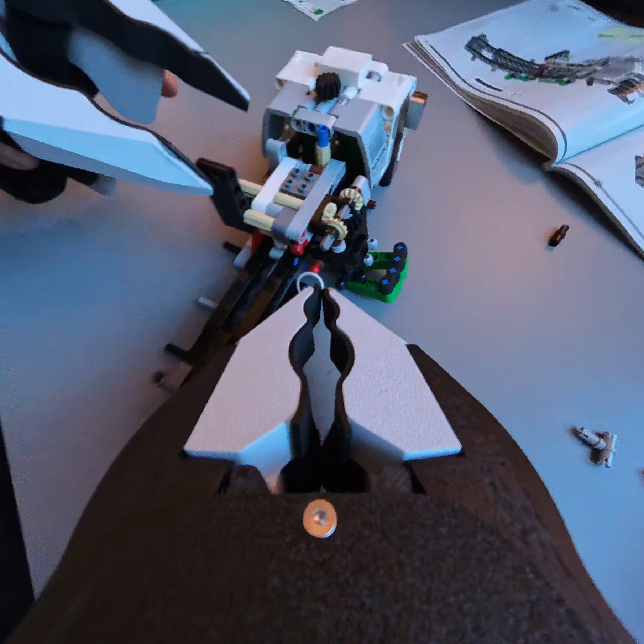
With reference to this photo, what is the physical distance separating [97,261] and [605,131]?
0.360 m

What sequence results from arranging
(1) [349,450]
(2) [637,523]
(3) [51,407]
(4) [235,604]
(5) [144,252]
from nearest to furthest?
1. (4) [235,604]
2. (1) [349,450]
3. (2) [637,523]
4. (3) [51,407]
5. (5) [144,252]

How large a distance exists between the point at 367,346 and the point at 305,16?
0.386 metres

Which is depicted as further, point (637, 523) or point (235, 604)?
point (637, 523)

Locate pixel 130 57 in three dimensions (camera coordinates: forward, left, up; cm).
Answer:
(13.2, 8.8, 12.1)

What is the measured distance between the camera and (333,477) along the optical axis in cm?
13.9

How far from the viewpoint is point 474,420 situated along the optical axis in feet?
0.231

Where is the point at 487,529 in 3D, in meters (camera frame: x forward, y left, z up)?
(0.048, -0.028, -0.035)

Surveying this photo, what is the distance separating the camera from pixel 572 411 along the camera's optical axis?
144 millimetres

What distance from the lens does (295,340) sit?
0.098m

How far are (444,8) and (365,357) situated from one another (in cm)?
40.5

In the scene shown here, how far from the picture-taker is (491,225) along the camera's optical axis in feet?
0.621

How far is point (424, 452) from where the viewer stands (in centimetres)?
6.4

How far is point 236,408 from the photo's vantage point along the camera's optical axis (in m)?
0.074

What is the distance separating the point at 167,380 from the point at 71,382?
72mm

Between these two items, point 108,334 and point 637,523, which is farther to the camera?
point 108,334

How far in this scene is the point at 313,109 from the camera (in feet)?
0.483

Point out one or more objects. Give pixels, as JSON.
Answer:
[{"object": "small white ring", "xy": [310, 280]}]
